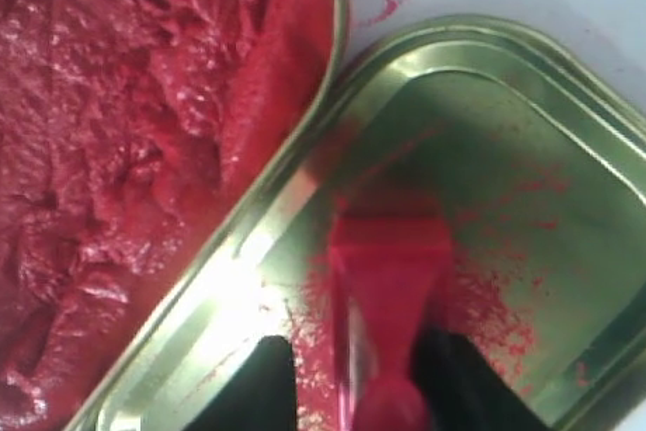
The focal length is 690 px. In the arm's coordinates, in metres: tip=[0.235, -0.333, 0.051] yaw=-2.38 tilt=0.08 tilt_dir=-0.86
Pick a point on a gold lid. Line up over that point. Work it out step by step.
Gold lid: pixel (607, 218)
Where the gripper would land: (361, 385)
Offset right in the picture ≈ 0.048 m
Offset up in the picture ≈ 0.023 m
Picture right, in the arm's axes = (cos(yaw), sin(yaw)) = (cos(-2.38), sin(-2.38)) = (-0.724, -0.690)
Picture up, in the arm's axes = (-sin(yaw), cos(yaw)) = (0.690, -0.724)
Move = offset right × picture right + offset up × picture up = 0.048 × (-0.724, -0.690) + 0.023 × (0.690, -0.724) = (-0.019, -0.050) m
Target = tip + move = (0.235, -0.333) + (-0.019, -0.050) = (0.216, -0.383) m
Distance to move = √((-0.019)² + (-0.050)²) = 0.053 m
Lined up before the move (within 0.02 m)? 0.053 ≥ 0.02, so no
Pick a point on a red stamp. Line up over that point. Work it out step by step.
Red stamp: pixel (385, 302)
Where the gripper would land: (361, 385)
Offset right in the picture ≈ 0.004 m
Offset up in the picture ≈ 0.018 m
Picture right, in the arm's axes = (cos(yaw), sin(yaw)) = (cos(-2.38), sin(-2.38)) = (-0.724, -0.690)
Picture up, in the arm's axes = (-sin(yaw), cos(yaw)) = (0.690, -0.724)
Move = offset right × picture right + offset up × picture up = 0.004 × (-0.724, -0.690) + 0.018 × (0.690, -0.724) = (0.010, -0.016) m
Target = tip + move = (0.235, -0.333) + (0.010, -0.016) = (0.245, -0.349) m
Distance to move = √(0.010² + (-0.016)²) = 0.019 m
Lined up before the move (within 0.02 m)? 0.019 < 0.02, so yes
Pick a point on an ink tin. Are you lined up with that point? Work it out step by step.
Ink tin: pixel (333, 9)
Where the gripper would land: (361, 385)
Offset right in the picture ≈ -0.005 m
Offset up in the picture ≈ 0.063 m
Picture right, in the arm's axes = (cos(yaw), sin(yaw)) = (cos(-2.38), sin(-2.38)) = (-0.724, -0.690)
Picture up, in the arm's axes = (-sin(yaw), cos(yaw)) = (0.690, -0.724)
Move = offset right × picture right + offset up × picture up = -0.005 × (-0.724, -0.690) + 0.063 × (0.690, -0.724) = (0.047, -0.042) m
Target = tip + move = (0.235, -0.333) + (0.047, -0.042) = (0.282, -0.375) m
Distance to move = √(0.047² + (-0.042)²) = 0.063 m
Lined up (within 0.02 m)? 0.063 ≥ 0.02, so no
